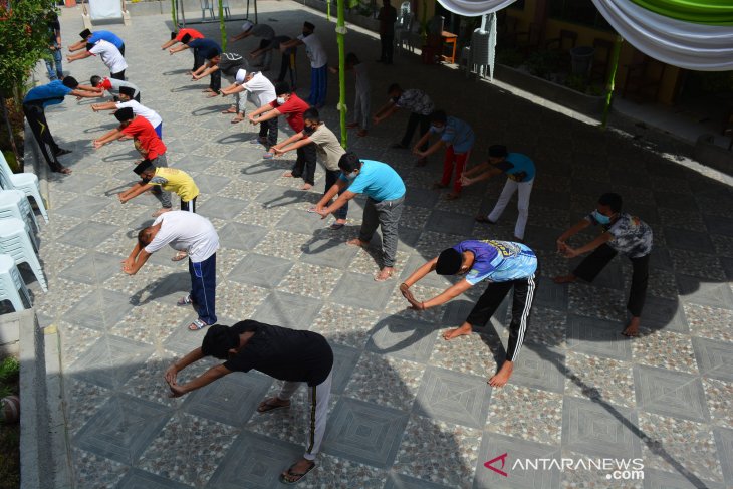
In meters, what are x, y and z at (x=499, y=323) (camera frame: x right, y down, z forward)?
(1.55, 0.93, 6.46)

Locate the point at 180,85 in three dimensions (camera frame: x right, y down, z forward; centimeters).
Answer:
(-496, -422, 1473)

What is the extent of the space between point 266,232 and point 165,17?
746 inches

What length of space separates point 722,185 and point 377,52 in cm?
1151

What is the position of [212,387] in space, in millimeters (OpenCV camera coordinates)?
(-1562, 1445, 5609)

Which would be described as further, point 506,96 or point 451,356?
point 506,96

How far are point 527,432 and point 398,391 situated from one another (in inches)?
50.4

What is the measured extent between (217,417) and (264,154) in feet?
21.3

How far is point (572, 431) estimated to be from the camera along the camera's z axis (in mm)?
5137

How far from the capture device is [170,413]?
5.34m

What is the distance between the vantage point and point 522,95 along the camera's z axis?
14242 mm

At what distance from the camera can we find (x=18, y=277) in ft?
21.0

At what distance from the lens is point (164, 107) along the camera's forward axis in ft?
43.1

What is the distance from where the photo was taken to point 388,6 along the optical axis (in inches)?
646

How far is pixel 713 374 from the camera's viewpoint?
227 inches

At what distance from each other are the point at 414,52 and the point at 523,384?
581 inches

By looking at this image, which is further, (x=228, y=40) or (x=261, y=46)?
(x=228, y=40)

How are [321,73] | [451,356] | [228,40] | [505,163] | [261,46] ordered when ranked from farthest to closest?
[228,40], [261,46], [321,73], [505,163], [451,356]

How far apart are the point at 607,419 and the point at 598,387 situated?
0.41 meters

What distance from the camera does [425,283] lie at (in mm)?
7199

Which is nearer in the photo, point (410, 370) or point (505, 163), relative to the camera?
point (410, 370)

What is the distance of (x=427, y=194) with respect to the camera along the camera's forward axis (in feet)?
30.5

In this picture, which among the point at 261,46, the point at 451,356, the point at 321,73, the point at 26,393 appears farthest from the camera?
the point at 261,46
